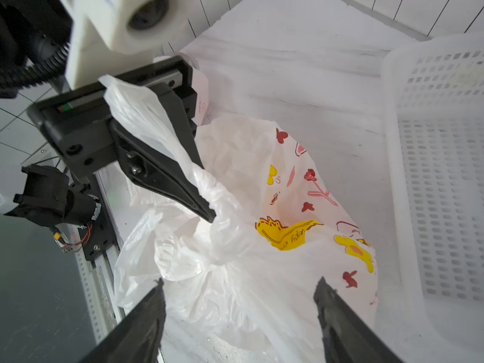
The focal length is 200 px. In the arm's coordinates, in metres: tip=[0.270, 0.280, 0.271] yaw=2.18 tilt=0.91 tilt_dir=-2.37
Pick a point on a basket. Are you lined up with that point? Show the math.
Basket: at (460, 157)
Where the gripper would land if lowered vertically: (274, 285)
Gap right in the picture ≈ 0.307 m
Gap up in the picture ≈ 0.176 m
Picture right, in the arm's axes = (cos(yaw), sin(yaw)) = (cos(2.18), sin(2.18)) = (-0.572, 0.820)
Picture up, in the arm's axes = (-sin(yaw), cos(yaw)) = (-0.820, -0.572)
Move = gap right × picture right + gap up × picture up = 0.307 × (-0.572, 0.820) + 0.176 × (-0.820, -0.572) = (-0.320, 0.151) m
Target = tip + move = (0.270, 0.280) + (-0.320, 0.151) = (-0.050, 0.431) m
Distance to move = √((-0.320)² + 0.151²) = 0.354 m
Lined up (within 0.02 m)? 0.354 ≥ 0.02, so no
